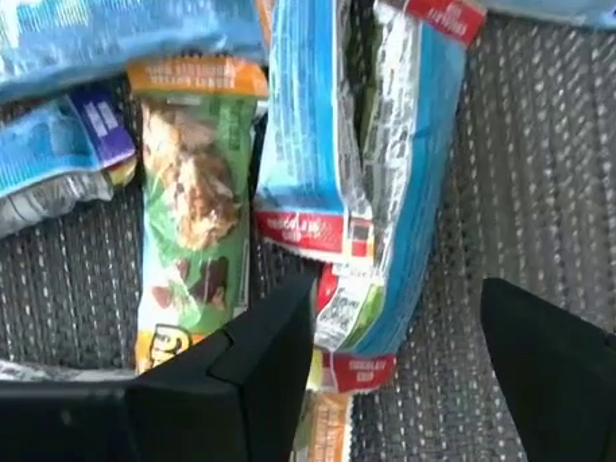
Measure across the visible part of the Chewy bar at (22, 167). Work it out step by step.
Real size ≈ 3.3 cm
Endpoints: (7, 124), (41, 219)
Size in the image = sqrt((41 - 7)^2 + (219 - 124)^2) = 101 px
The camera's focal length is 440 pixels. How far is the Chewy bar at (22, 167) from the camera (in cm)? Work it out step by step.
Depth = focal length * real size / size in the image = 440 * 3.3 / 101 = 14.4 cm
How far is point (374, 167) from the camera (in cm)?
14.7
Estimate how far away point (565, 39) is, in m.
0.174
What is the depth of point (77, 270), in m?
0.158
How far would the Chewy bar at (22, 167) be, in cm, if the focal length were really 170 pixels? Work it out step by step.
Depth = focal length * real size / size in the image = 170 * 3.3 / 101 = 5.6 cm
